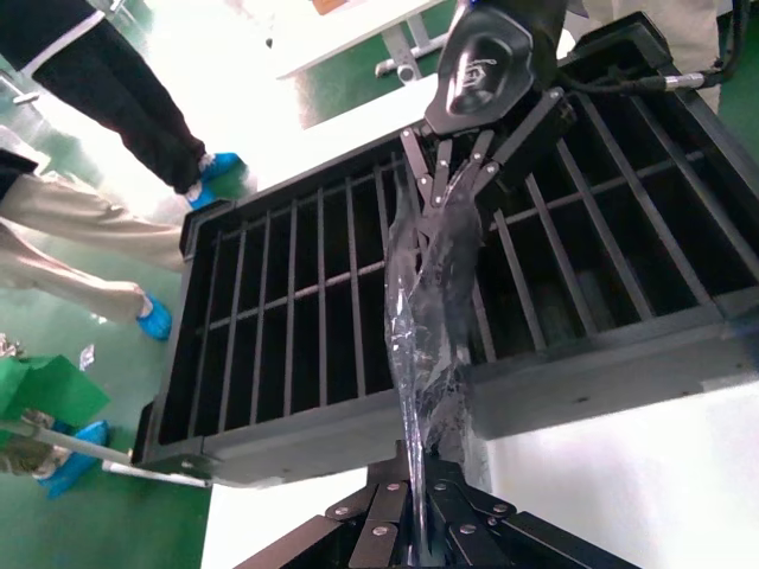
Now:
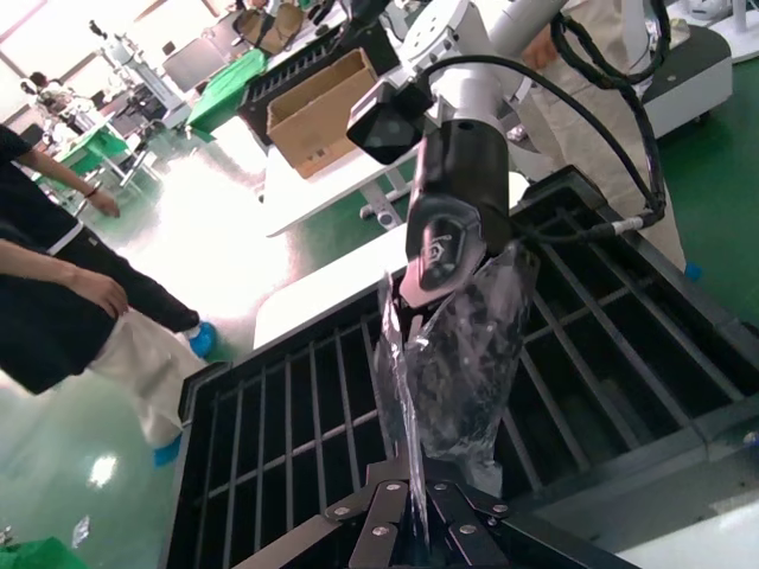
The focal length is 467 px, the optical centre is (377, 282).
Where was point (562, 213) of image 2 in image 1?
[614, 73]
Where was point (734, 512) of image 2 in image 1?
[719, 391]
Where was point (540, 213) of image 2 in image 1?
[588, 73]
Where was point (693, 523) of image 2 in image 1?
[676, 396]
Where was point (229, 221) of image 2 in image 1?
[232, 65]
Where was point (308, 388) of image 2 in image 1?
[314, 235]
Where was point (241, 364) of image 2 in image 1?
[245, 205]
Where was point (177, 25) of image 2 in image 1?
out of view
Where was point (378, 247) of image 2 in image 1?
[396, 98]
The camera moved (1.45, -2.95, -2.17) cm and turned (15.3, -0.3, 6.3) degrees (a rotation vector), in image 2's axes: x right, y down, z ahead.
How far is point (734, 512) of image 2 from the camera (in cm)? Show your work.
In image 1: (719, 391)
Lens distortion: small
Without the rotation = (719, 391) rotated by (-15.3, 0.3, -6.3) degrees = (774, 491)
Disparity in x = 774 − 734 = 40 px
Pixels from centre = 774 − 377 = 397 px
Depth = (focal length × move right − pixels from centre × move ahead) ÷ disparity = (467 × 1.45 − 397 × (-2.17)) ÷ 40 = (677.15 − (-861.49)) ÷ 40 = 1538.64 ÷ 40 = 38.5 cm
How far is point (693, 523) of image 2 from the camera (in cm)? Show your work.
In image 1: (676, 396)
Lens distortion: small
Without the rotation = (676, 396) rotated by (-15.3, 0.3, -6.3) degrees = (729, 502)
Disparity in x = 729 − 693 = 36 px
Pixels from centre = 729 − 377 = 352 px
Depth = (focal length × move right − pixels from centre × move ahead) ÷ disparity = (467 × 1.45 − 352 × (-2.17)) ÷ 36 = (677.15 − (-763.84)) ÷ 36 = 1440.99 ÷ 36 = 40.0 cm
